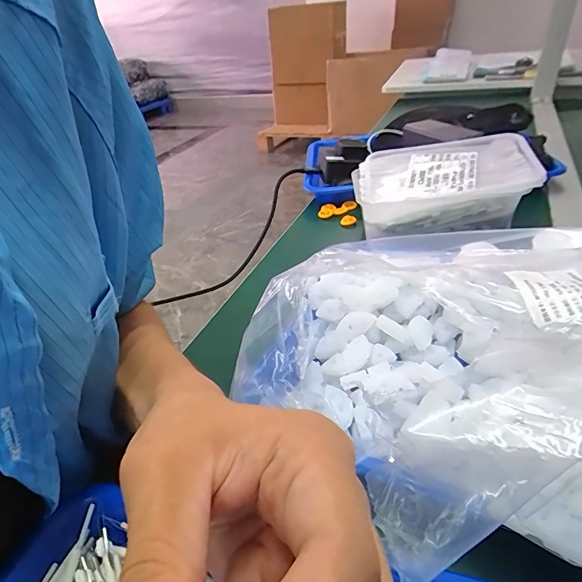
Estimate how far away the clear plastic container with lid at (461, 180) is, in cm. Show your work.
Edges: (357, 202), (546, 175)
Real span ≈ 21.3 cm
Span in pixels = √((546 − 357)² + (202 − 175)²) = 191 px
Focal length ≈ 420 px
Distance = focal length × real span / span in pixels = 420 × 21.3 / 191 = 46.8 cm
